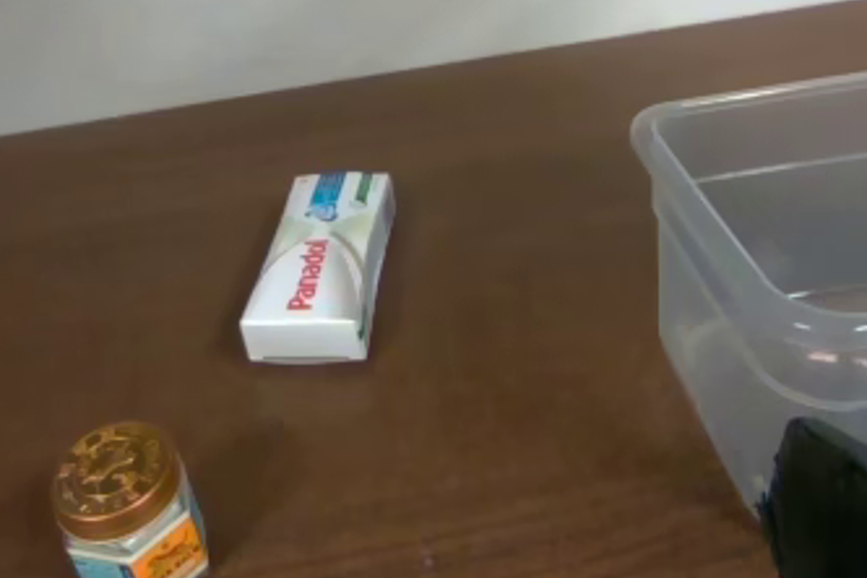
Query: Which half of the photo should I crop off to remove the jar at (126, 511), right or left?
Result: left
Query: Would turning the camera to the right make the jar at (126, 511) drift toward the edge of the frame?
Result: yes
